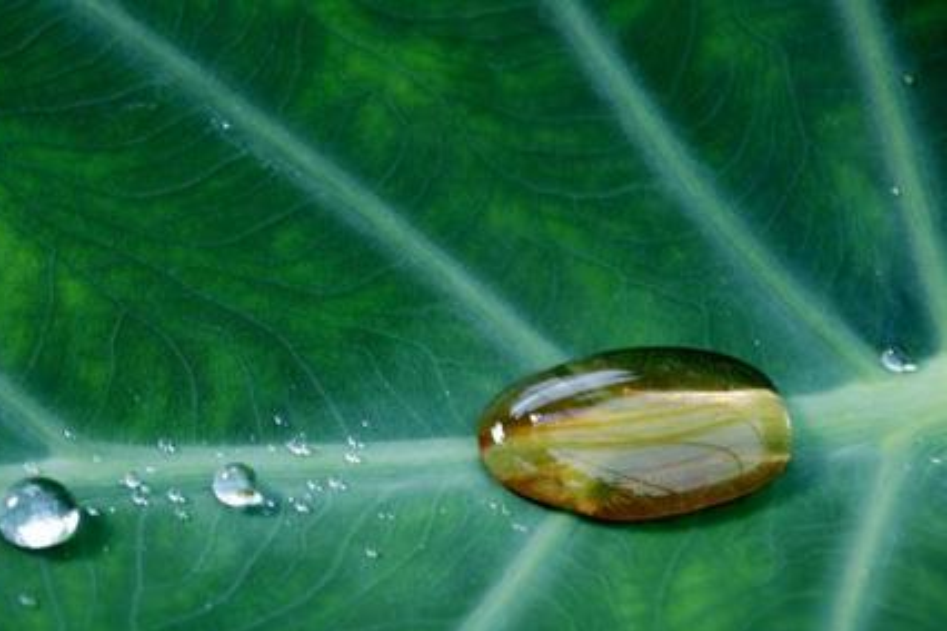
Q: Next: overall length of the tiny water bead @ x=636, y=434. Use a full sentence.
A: A ruler laid along the tiny water bead @ x=636, y=434 would read about 0.018 m.
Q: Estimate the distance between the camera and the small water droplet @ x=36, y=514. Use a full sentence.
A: The picture puts the small water droplet @ x=36, y=514 at a depth of 0.138 m.
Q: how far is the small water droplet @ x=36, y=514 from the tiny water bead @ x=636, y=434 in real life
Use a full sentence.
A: A string stretched from the tiny water bead @ x=636, y=434 to the small water droplet @ x=36, y=514 would measure 0.036 m.
